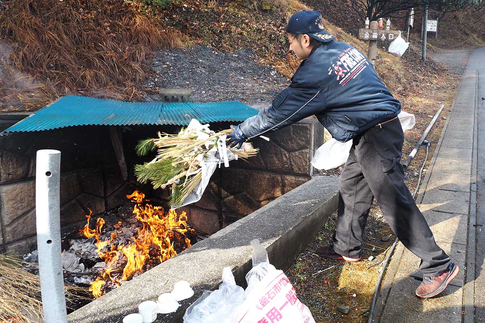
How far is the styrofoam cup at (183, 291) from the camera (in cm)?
210.0
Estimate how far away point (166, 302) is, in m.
1.97
